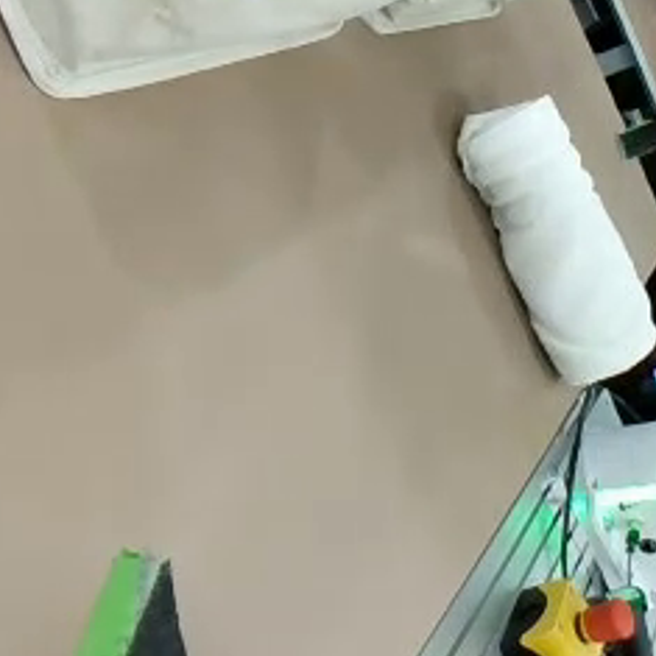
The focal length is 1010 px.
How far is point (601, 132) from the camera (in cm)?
109.4
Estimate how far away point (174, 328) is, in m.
0.41
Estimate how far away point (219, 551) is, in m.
0.39
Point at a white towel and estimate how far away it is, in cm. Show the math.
Pixel: (568, 261)
Opposite edges: (501, 109), (617, 372)
Size in the image = √((617 − 501)² + (372 − 109)²) = 287 px
Real size ≈ 20.7 cm
Depth = focal length × real size / size in the image = 1010 × 20.7 / 287 = 72.8 cm
